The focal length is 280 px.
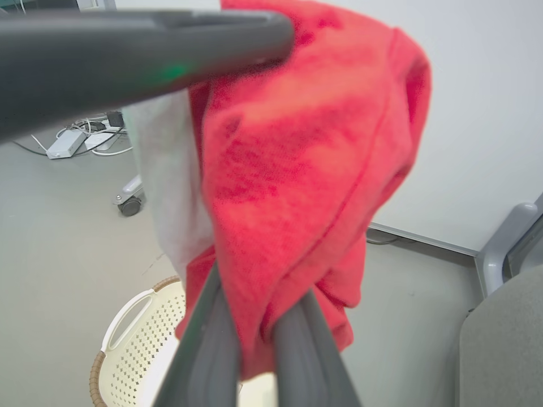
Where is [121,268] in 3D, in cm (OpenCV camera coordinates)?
(-38.0, 16.5, 67.8)

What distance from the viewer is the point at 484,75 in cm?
45.4

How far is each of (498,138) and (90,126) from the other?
1.429m

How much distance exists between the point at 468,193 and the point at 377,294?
0.299 meters

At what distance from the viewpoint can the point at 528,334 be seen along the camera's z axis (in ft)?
1.063

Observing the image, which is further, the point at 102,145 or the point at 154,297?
the point at 102,145

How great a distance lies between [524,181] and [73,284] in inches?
39.54

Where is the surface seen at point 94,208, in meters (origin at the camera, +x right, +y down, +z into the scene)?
(-0.558, 0.015, 0.837)

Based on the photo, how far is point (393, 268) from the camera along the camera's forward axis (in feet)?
2.380

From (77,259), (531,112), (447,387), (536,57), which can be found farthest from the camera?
(77,259)

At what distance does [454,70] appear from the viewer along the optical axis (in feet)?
1.526

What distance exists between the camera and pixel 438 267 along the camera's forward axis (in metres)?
0.734

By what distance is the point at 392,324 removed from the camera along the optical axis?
2.005 feet

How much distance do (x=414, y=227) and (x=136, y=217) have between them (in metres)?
0.774

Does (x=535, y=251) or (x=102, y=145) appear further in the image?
(x=102, y=145)

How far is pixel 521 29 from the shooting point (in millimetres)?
400

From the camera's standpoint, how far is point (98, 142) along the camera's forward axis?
1122mm
